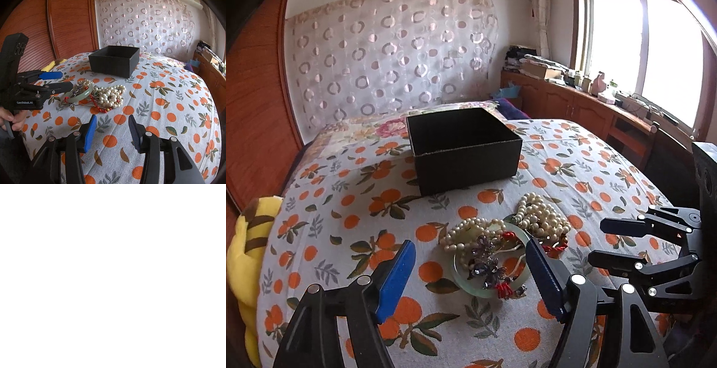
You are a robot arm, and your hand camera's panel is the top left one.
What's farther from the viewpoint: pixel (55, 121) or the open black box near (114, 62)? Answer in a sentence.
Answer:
When pixel (55, 121) and the open black box near (114, 62) are compared by camera distance, the farther is the open black box near (114, 62).
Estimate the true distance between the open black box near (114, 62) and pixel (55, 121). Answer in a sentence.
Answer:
Taking depth into account, the open black box near (114, 62) and pixel (55, 121) are 19.4 cm apart.
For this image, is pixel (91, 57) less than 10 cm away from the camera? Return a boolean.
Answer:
False
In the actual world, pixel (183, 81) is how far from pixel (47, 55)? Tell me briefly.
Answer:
distance from pixel (183, 81) to pixel (47, 55) is roughly 107.2 cm
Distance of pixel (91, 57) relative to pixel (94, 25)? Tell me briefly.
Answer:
The distance from pixel (94, 25) to pixel (91, 57) is 134.6 cm.
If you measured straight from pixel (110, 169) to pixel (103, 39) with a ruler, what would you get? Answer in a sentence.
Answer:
The direct distance between pixel (110, 169) and pixel (103, 39) works out to 249.9 cm.
